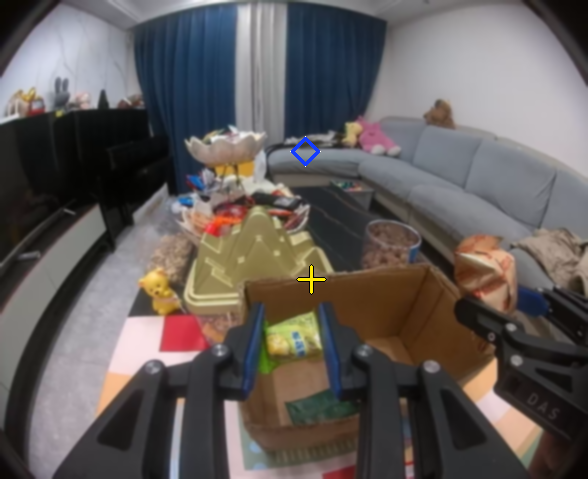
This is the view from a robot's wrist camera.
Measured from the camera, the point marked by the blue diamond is 182.0 centimeters away.
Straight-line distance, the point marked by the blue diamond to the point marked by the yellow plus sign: 181.8 centimeters.
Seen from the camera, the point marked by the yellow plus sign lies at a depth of 23.1 centimeters.
